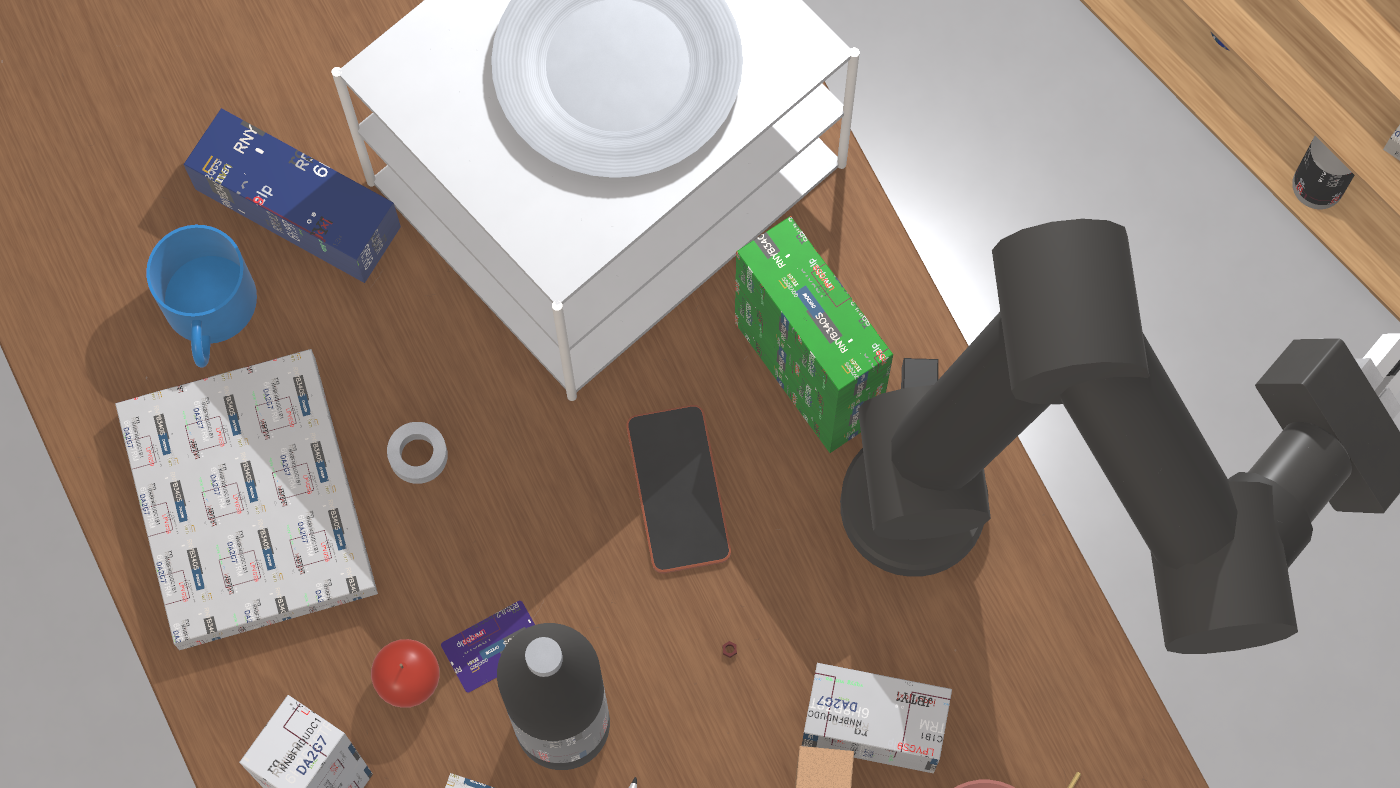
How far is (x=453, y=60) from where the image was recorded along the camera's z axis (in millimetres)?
2582

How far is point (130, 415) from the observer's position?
8.996ft

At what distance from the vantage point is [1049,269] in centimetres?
217.5

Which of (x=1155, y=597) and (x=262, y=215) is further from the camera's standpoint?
(x=1155, y=597)

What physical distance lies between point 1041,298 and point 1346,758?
136.5 cm

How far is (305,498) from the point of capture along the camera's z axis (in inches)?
107.00

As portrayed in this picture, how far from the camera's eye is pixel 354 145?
285.3 centimetres

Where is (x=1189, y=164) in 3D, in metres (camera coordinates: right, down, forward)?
(0.599, -0.281, 3.560)

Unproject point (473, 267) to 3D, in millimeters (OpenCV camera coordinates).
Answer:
(-218, -122, 2807)

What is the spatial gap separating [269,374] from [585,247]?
1.295 ft

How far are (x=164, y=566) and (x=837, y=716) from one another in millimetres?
640

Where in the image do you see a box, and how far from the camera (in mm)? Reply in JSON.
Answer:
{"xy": [292, 195], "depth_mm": 2764}

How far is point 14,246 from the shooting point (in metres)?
2.824

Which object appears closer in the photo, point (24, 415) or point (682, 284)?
point (682, 284)

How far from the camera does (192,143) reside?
2.854 meters

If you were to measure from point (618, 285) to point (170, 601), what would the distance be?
0.508 metres

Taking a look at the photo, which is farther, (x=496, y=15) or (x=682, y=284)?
(x=682, y=284)

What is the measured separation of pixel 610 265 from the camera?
266.6cm
